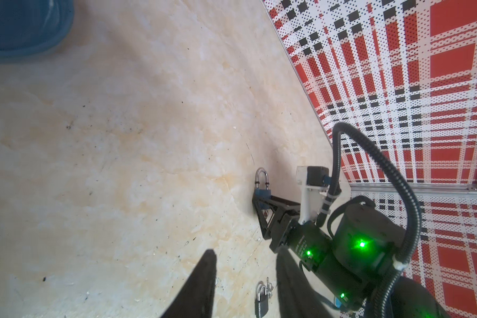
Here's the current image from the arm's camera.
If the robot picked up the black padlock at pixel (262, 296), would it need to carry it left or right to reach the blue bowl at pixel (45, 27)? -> Left
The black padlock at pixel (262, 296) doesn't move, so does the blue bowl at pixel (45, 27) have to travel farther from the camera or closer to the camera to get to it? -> Farther
